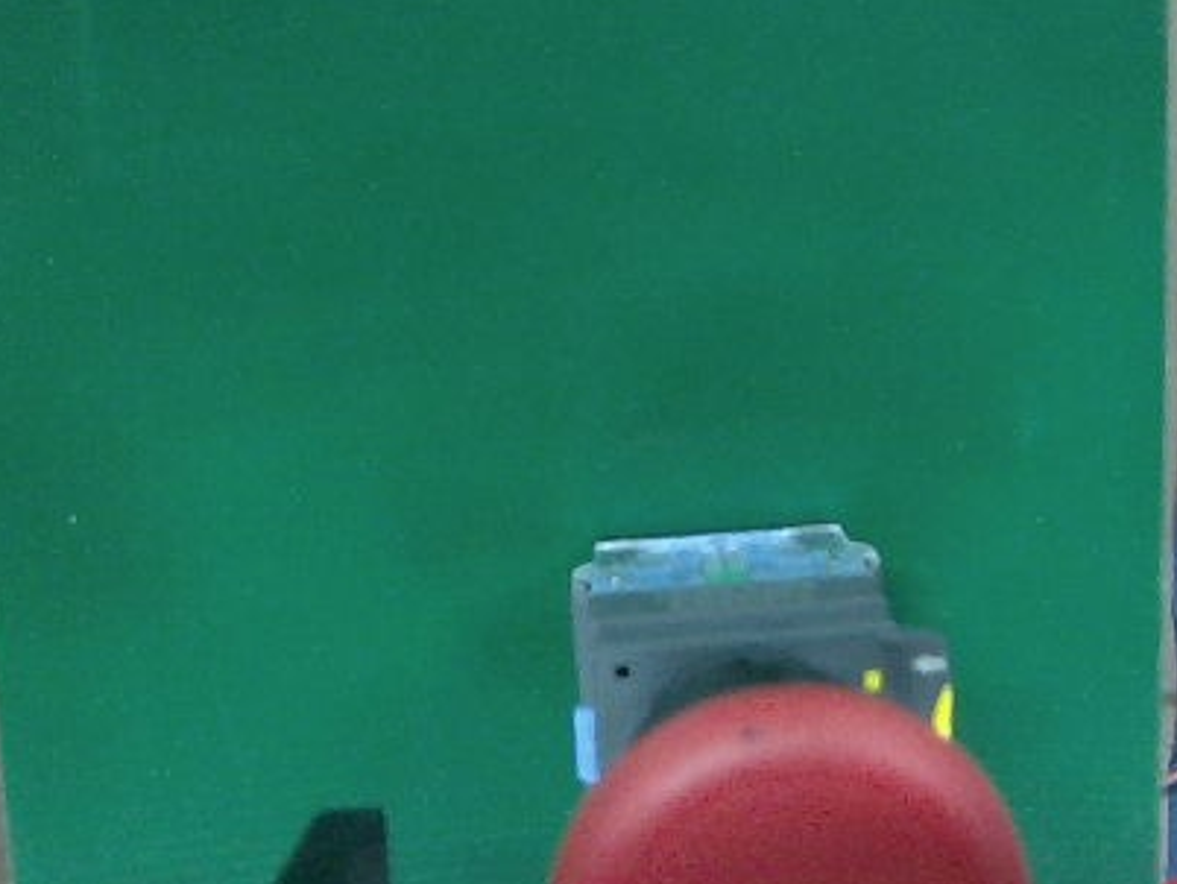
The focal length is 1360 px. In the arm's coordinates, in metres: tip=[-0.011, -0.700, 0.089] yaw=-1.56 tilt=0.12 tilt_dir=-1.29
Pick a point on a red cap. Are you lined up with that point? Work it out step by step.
Red cap: pixel (791, 867)
Where the gripper would land: (791, 832)
Error right in the picture ~ -0.003 m
Error up in the picture ~ 0.003 m
Picture right, in the arm's axes = (cos(yaw), sin(yaw)) = (cos(-1.56), sin(-1.56)) = (0.011, -1.000)
Picture up, in the arm's axes = (-sin(yaw), cos(yaw)) = (1.000, 0.011)
Move = error right * picture right + error up * picture up = -0.003 * (0.011, -1.000) + 0.003 * (1.000, 0.011) = (0.003, 0.003) m
Target = tip + move = (-0.011, -0.700) + (0.003, 0.003) = (-0.008, -0.697) m
Length of the move = sqrt(0.003**2 + 0.003**2) = 0.004 m
Lined up (within 0.02 m)? 0.004 < 0.02, so yes
